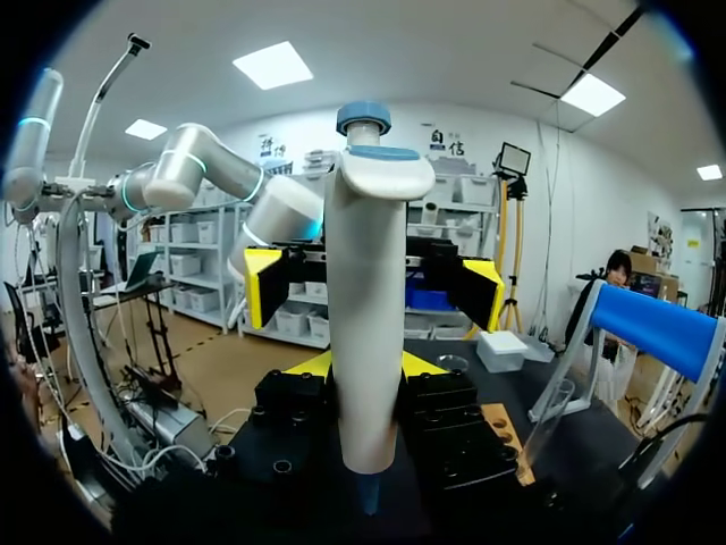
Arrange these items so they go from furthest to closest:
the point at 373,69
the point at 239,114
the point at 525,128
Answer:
1. the point at 239,114
2. the point at 525,128
3. the point at 373,69

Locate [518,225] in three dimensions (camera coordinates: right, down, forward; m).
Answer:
(1.288, -0.339, 1.731)

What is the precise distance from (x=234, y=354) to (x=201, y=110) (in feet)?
9.42

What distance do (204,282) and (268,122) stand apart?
2.11m

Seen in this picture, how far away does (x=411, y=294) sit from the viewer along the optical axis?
70.73 inches

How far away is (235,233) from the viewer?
2.13 meters

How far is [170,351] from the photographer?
3.813ft

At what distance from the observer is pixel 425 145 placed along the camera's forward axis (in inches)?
86.94

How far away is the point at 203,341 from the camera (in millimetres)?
1951

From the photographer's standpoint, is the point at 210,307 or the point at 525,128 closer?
the point at 525,128

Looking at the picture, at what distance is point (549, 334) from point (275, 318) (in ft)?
10.06

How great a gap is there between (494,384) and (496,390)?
23mm

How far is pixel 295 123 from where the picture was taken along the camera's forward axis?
2.41m

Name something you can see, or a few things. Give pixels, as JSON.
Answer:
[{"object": "white pipette", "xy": [363, 285]}]

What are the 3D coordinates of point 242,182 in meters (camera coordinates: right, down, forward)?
(-0.306, -0.202, 0.503)

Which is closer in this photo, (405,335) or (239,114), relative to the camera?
(405,335)

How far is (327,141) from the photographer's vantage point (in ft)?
7.80

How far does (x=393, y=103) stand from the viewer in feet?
7.23
